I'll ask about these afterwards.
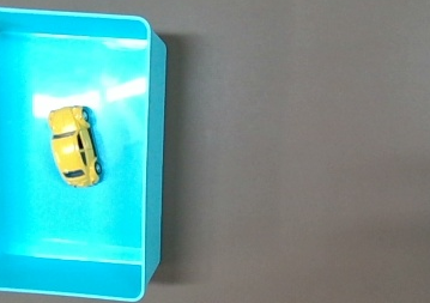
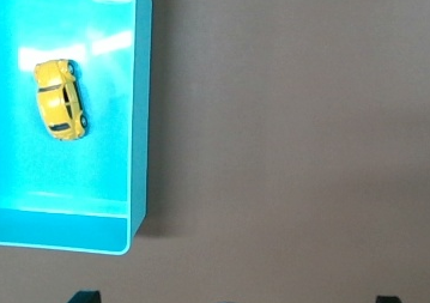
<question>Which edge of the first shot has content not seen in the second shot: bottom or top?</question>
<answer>top</answer>
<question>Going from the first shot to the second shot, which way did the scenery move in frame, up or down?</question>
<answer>up</answer>
